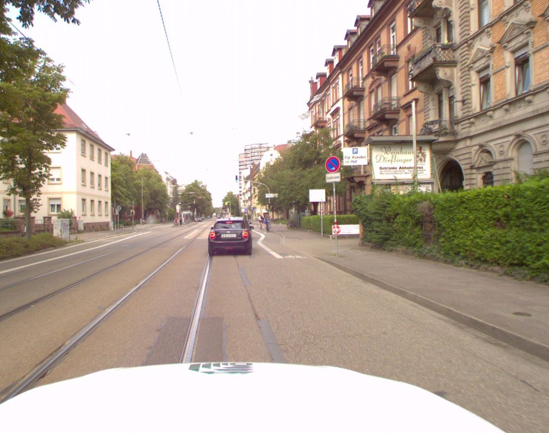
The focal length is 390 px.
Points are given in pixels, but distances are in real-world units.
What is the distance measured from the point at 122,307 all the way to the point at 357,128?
31970 millimetres

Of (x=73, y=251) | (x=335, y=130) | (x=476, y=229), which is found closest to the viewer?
(x=476, y=229)

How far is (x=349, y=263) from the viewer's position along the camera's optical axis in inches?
487

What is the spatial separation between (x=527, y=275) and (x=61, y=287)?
32.2 feet

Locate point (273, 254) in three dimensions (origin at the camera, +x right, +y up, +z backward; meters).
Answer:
(-0.18, -1.49, -15.86)

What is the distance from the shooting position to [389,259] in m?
13.0

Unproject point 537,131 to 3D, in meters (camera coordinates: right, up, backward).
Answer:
(9.88, 3.22, -16.75)

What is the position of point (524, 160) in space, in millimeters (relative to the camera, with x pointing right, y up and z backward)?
(10000, 2254, -17772)

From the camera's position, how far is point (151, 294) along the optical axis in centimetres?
752

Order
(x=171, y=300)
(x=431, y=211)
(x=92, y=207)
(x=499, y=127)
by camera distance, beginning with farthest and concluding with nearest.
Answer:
(x=92, y=207) > (x=499, y=127) > (x=431, y=211) > (x=171, y=300)

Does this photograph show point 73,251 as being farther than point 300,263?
Yes

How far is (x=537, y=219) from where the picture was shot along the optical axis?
8.41m

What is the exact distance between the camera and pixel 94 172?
134 ft

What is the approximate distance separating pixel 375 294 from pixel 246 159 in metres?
41.6

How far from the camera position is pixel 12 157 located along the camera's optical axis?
1823 centimetres

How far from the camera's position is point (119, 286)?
8357mm

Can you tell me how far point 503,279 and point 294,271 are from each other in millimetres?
4729

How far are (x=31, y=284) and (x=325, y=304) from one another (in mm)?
6744

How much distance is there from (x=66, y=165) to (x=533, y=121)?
115 feet

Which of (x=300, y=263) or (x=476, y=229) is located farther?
(x=300, y=263)

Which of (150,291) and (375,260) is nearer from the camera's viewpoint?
(150,291)

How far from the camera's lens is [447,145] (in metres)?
21.7

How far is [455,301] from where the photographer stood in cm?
704
